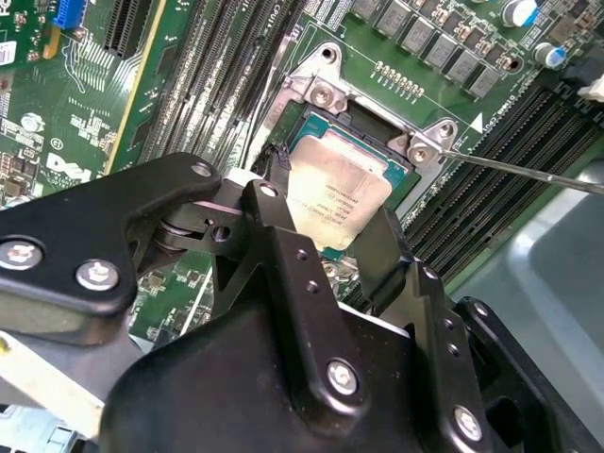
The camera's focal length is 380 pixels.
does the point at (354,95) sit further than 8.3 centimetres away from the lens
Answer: Yes
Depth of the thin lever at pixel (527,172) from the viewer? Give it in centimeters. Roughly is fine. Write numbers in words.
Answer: Eleven centimetres
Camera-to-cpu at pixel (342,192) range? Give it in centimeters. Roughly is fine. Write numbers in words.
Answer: Fifteen centimetres
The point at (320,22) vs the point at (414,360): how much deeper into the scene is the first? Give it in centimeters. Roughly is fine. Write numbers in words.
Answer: Five centimetres
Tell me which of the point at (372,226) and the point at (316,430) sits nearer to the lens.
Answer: The point at (316,430)
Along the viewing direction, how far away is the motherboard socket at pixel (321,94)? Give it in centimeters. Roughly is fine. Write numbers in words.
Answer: Fourteen centimetres
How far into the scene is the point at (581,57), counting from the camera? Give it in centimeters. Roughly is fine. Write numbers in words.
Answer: Thirteen centimetres
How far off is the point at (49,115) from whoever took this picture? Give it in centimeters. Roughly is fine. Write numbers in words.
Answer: Fifteen centimetres
